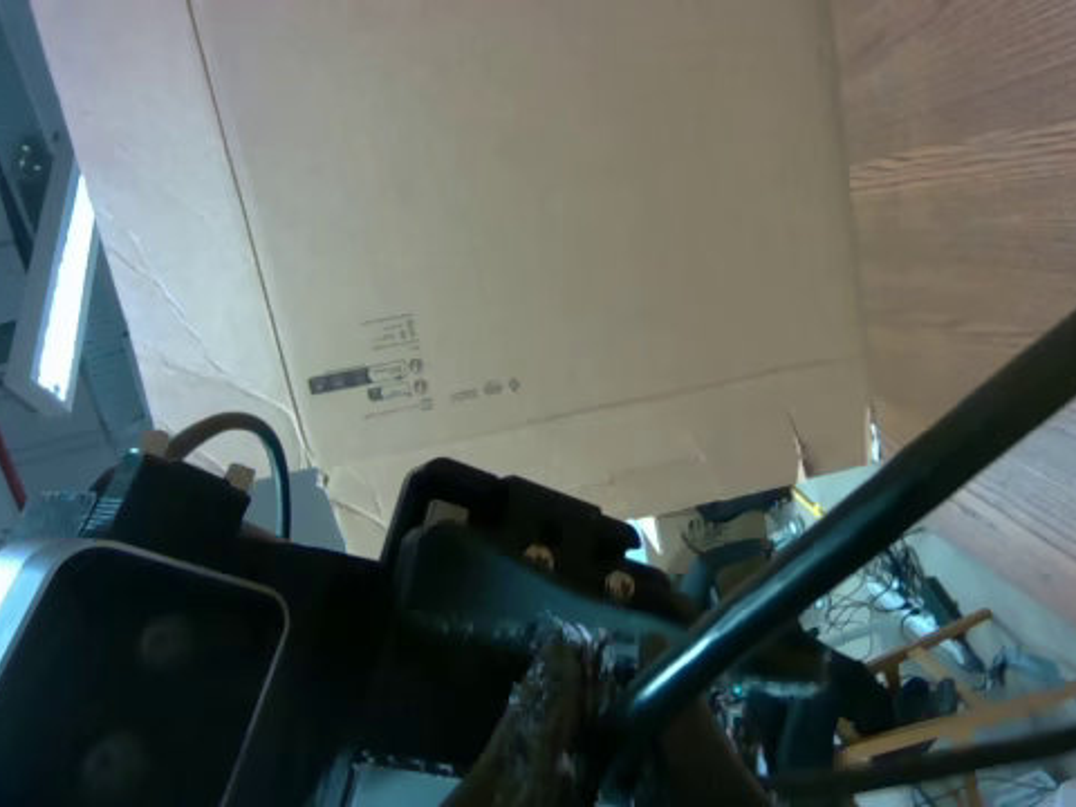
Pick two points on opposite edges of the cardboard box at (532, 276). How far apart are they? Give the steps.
True span ~ 81.1 cm
Opposite edges: (115, 276), (852, 276)
Span in pixels = 852 - 115 = 737 px
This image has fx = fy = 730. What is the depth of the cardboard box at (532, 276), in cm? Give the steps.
Distance from the camera = focal length * true span / span in pixels = 730 * 81.1 / 737 = 80.3 cm
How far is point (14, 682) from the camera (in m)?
0.10
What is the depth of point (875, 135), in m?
0.78
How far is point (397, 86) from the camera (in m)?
0.76
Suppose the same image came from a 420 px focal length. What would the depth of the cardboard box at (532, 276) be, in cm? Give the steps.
Distance from the camera = focal length * true span / span in pixels = 420 * 81.1 / 737 = 46.2 cm
